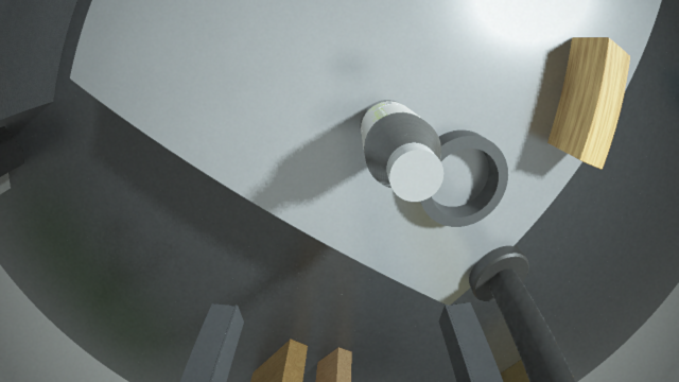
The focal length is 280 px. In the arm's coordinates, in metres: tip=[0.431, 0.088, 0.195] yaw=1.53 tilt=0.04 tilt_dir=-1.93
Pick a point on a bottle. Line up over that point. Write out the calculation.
Bottle: at (408, 158)
Where the gripper would land: (347, 162)
Offset right in the picture ≈ 0.033 m
Offset up in the picture ≈ 0.047 m
Picture right, in the arm's axes = (cos(yaw), sin(yaw)) = (cos(1.53), sin(1.53)) = (0.041, 0.999)
Picture up, in the arm's axes = (-sin(yaw), cos(yaw)) = (-0.999, 0.041)
Move = offset right × picture right + offset up × picture up = 0.033 × (0.041, 0.999) + 0.047 × (-0.999, 0.041) = (-0.046, 0.035) m
Goal = tip + move = (0.431, 0.088) + (-0.046, 0.035) = (0.385, 0.123) m
Length of the move = √((-0.046)² + 0.035²) = 0.058 m
Lined up already (within 0.02 m)? 0.058 ≥ 0.02, so no
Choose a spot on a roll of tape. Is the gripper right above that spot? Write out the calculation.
Roll of tape: at (488, 191)
Where the gripper would land: (347, 162)
Offset right in the picture ≈ 0.155 m
Offset up in the picture ≈ -0.026 m
Picture right, in the arm's axes = (cos(yaw), sin(yaw)) = (cos(1.53), sin(1.53)) = (0.041, 0.999)
Picture up, in the arm's axes = (-sin(yaw), cos(yaw)) = (-0.999, 0.041)
Move = offset right × picture right + offset up × picture up = 0.155 × (0.041, 0.999) + (-0.026) × (-0.999, 0.041) = (0.032, 0.154) m
Goal = tip + move = (0.431, 0.088) + (0.032, 0.154) = (0.463, 0.242) m
Length of the move = √(0.032² + 0.154²) = 0.157 m
Lined up (within 0.02 m)? 0.157 ≥ 0.02, so no
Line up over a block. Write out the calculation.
Block: at (590, 99)
Where the gripper would land: (347, 162)
Offset right in the picture ≈ 0.244 m
Offset up in the picture ≈ 0.095 m
Picture right, in the arm's axes = (cos(yaw), sin(yaw)) = (cos(1.53), sin(1.53)) = (0.041, 0.999)
Picture up, in the arm's axes = (-sin(yaw), cos(yaw)) = (-0.999, 0.041)
Move = offset right × picture right + offset up × picture up = 0.244 × (0.041, 0.999) + 0.095 × (-0.999, 0.041) = (-0.085, 0.248) m
Goal = tip + move = (0.431, 0.088) + (-0.085, 0.248) = (0.346, 0.336) m
Length of the move = √((-0.085)² + 0.248²) = 0.262 m
Lined up already (within 0.02 m)? 0.262 ≥ 0.02, so no
